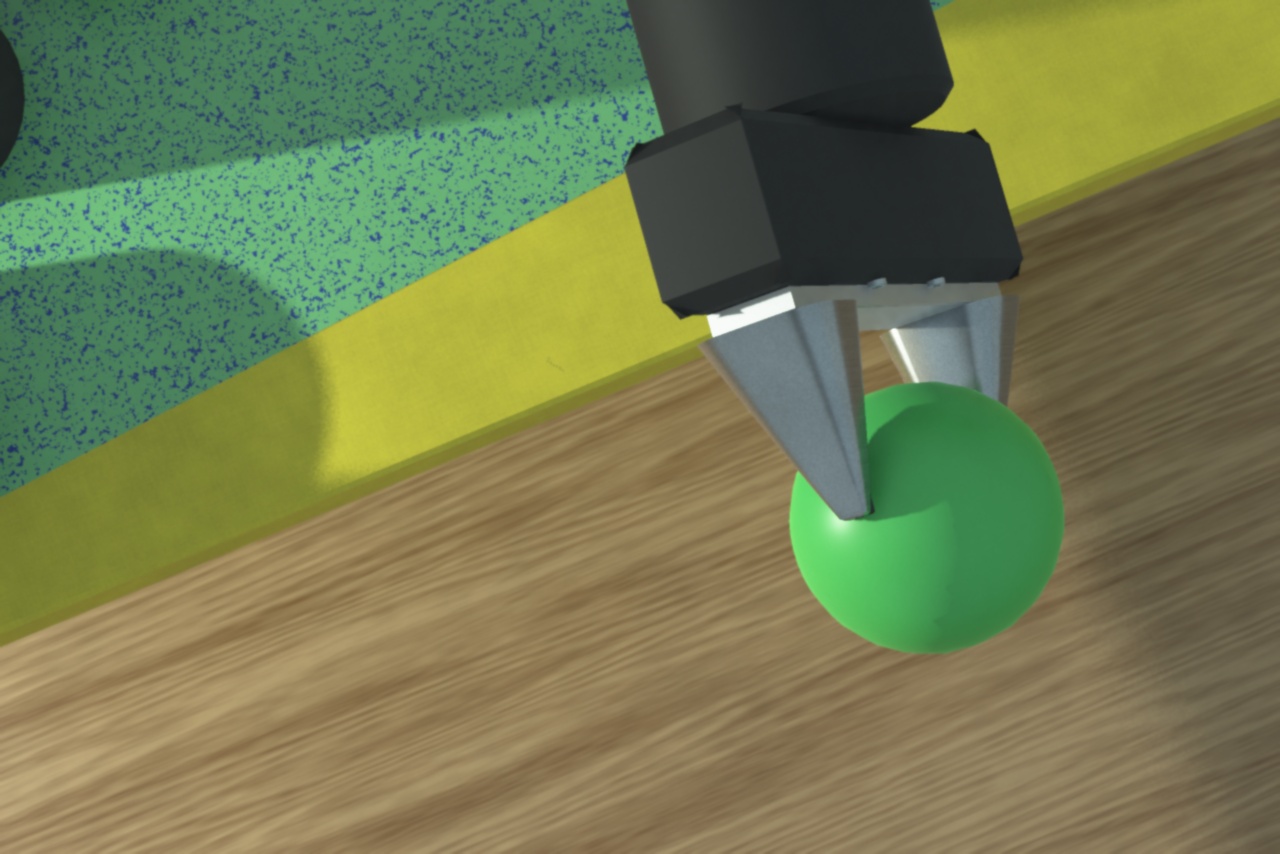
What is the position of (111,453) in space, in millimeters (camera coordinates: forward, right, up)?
(898, -187, -9)

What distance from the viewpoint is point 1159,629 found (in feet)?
5.090

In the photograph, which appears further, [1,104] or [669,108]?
[1,104]

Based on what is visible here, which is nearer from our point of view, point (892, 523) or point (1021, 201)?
point (892, 523)

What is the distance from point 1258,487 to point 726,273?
3.499ft

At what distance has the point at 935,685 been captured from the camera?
1543mm

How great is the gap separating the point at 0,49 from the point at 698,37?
36.7 cm

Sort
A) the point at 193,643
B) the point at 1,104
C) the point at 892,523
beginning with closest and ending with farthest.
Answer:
the point at 892,523
the point at 1,104
the point at 193,643

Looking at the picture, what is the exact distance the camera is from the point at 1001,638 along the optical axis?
1548 mm

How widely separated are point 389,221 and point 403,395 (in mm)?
64

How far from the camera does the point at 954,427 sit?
597 millimetres

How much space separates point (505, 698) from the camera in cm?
153.6

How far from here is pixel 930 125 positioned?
925 mm

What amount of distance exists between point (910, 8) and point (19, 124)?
1.378ft

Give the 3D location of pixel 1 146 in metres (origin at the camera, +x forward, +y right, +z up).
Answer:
(0.904, -0.228, 0.100)

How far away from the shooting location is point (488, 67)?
925 mm

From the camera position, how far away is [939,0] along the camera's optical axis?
93.3 centimetres

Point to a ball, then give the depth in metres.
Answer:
[936, 523], 0.588 metres
